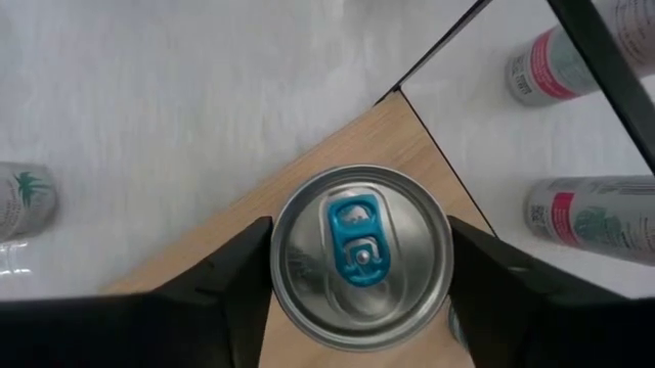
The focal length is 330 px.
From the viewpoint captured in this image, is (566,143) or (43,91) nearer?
(43,91)

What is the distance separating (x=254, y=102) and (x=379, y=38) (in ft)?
0.379

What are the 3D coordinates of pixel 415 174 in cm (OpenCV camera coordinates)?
(5.9, -0.7, 22.1)

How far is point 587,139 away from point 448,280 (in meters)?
0.288

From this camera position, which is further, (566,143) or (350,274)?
(566,143)

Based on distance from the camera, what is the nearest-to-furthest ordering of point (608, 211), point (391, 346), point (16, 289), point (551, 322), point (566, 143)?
1. point (551, 322)
2. point (391, 346)
3. point (608, 211)
4. point (16, 289)
5. point (566, 143)

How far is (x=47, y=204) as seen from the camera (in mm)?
234

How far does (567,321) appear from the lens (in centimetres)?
5.6

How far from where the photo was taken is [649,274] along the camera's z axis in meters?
0.292

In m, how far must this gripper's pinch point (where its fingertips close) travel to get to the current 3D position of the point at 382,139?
0.124

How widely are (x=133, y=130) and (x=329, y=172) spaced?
224 millimetres

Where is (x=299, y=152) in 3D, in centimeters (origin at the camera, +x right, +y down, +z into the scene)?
(-2.1, -2.6, 26.5)

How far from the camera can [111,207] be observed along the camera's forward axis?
25.3cm

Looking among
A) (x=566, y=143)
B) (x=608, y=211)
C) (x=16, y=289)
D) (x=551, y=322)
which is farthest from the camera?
(x=566, y=143)

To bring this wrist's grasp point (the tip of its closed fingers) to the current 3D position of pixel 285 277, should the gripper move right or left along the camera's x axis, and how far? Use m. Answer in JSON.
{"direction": "left", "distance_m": 0.022}

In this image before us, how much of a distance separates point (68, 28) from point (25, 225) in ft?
0.496

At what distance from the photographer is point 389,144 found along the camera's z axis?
22.0cm

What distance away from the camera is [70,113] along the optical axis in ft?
0.824

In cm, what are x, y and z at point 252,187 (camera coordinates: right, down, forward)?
(-5.8, 0.2, 26.2)

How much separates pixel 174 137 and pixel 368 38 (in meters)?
0.175

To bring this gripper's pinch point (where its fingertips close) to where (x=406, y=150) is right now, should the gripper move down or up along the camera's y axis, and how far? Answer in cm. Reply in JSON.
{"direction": "up", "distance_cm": 4.1}

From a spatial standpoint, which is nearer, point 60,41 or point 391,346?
point 391,346

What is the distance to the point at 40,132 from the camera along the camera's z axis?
0.249 m

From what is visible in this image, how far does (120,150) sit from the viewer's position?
25.4cm

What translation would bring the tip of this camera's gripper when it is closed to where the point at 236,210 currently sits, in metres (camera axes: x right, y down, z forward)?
(-0.067, -0.003, 0.102)

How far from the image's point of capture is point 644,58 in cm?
18.5

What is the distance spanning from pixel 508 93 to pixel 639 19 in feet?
0.352
